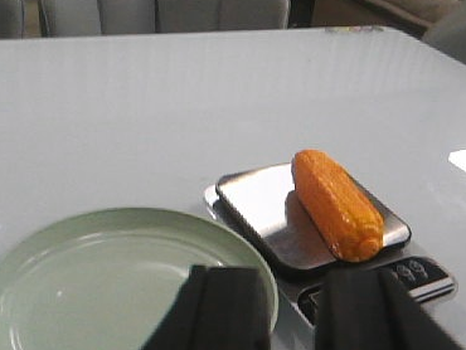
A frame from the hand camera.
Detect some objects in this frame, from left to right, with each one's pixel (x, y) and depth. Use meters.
1. digital kitchen scale: [262, 205]; 0.533 m
2. orange carrot: [350, 225]; 0.472 m

